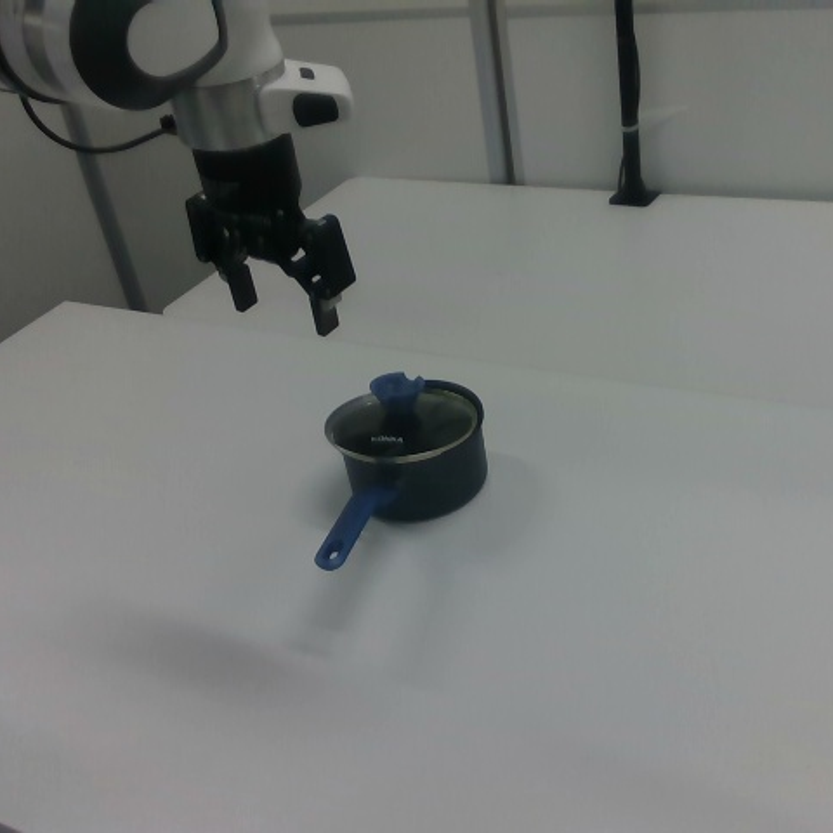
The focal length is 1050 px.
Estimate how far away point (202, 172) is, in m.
0.790
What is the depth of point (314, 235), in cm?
79.7
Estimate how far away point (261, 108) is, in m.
0.751
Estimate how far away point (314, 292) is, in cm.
83.6
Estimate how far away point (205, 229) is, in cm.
87.1
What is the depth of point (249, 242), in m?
0.846
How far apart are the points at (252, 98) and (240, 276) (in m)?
0.192
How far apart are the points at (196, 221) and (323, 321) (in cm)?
13.4
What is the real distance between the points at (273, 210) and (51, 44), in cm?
20.9
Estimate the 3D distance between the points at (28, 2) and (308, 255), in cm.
27.7
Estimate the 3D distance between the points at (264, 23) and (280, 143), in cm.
8.8
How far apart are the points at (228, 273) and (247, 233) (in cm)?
6.0
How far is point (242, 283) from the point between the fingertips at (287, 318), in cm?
5.0
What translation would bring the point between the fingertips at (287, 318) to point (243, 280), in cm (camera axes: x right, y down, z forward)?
-3.8, -3.3, 0.6
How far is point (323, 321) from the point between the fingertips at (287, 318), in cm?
5.1
